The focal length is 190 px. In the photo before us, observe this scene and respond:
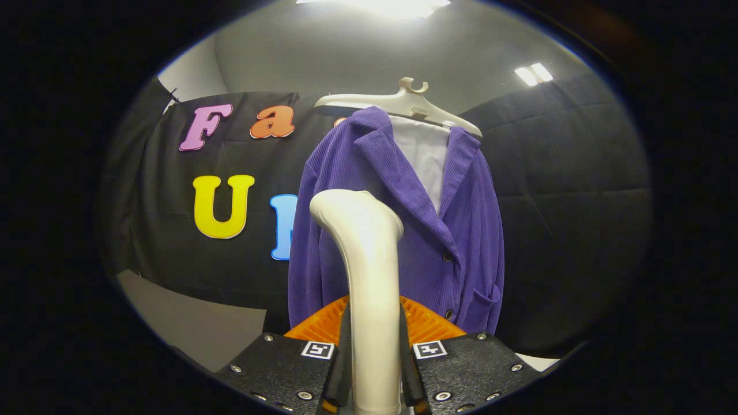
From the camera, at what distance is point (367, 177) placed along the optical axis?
0.810 ft

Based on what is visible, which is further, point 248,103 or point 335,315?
point 248,103

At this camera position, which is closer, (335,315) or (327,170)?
(335,315)

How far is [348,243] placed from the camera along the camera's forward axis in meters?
0.130

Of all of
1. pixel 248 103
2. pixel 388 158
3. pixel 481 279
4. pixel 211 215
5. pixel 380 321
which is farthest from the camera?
pixel 248 103

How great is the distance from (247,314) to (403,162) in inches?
16.46

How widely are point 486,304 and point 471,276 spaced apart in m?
0.085

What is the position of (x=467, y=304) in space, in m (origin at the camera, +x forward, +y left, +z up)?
(0.251, -0.154, -0.168)

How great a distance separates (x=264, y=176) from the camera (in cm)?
70.7

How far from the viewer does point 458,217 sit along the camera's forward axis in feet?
0.927

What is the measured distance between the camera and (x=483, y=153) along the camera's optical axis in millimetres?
796

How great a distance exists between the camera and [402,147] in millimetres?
280

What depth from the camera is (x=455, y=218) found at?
0.923ft

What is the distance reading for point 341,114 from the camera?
30.7 cm

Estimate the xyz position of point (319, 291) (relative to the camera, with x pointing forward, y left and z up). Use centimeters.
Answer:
(22.6, 7.3, -11.8)

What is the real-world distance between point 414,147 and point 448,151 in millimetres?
66

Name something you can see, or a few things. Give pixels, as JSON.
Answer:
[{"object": "purple jacket", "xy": [403, 230]}, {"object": "white hanger", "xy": [403, 104]}]

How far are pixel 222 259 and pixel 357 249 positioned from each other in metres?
0.790
